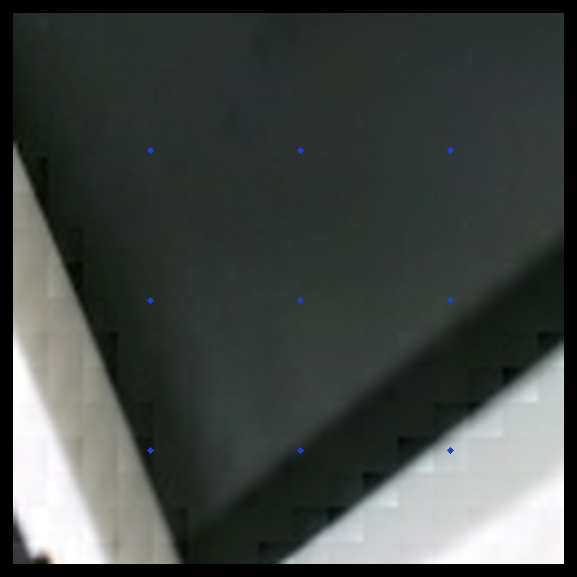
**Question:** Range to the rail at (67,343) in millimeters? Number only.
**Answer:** 206

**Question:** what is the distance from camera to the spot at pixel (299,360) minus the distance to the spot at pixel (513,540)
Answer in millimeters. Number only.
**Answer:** 29

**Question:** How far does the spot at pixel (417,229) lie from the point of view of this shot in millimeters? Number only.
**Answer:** 198

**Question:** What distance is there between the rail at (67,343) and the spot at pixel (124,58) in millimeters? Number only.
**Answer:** 50

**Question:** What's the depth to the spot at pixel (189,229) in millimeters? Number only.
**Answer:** 206

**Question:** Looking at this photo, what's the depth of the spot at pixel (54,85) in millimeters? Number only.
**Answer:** 201

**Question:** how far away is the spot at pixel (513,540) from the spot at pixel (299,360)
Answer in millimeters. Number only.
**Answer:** 68

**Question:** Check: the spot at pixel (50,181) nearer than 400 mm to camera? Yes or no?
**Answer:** Yes

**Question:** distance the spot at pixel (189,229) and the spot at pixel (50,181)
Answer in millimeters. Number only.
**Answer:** 43

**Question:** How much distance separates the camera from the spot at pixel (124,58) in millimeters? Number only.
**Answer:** 197

